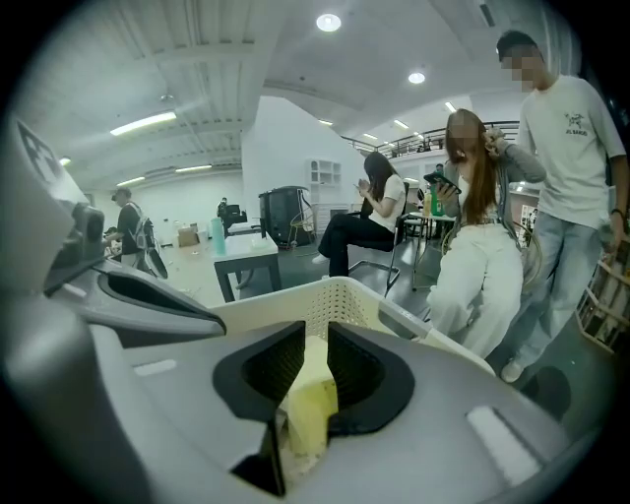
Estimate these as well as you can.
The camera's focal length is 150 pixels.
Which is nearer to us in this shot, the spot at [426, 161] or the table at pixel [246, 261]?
It's the table at pixel [246, 261].
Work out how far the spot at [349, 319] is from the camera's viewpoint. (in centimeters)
Roughly 24.3cm.
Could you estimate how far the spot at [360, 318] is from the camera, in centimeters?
22.3cm from the camera.
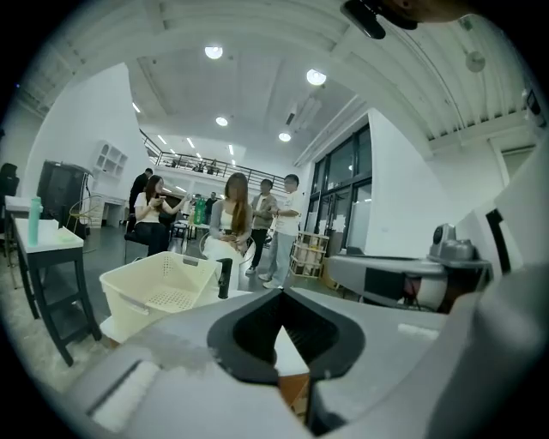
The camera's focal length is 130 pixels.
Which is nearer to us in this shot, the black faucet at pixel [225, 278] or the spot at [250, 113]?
It's the black faucet at pixel [225, 278].
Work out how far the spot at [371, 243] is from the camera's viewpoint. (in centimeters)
Roughly 217.6cm.
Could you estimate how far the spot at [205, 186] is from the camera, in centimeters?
536.5cm from the camera.
